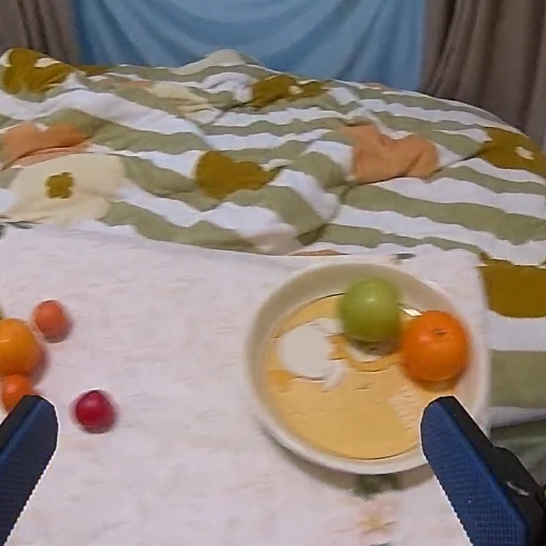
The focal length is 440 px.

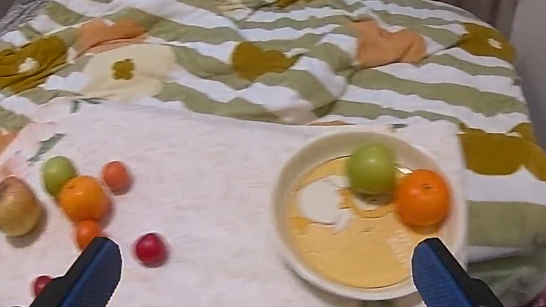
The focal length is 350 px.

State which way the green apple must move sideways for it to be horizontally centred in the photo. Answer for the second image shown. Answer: left
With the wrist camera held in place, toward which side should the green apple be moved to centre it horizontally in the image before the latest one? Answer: left
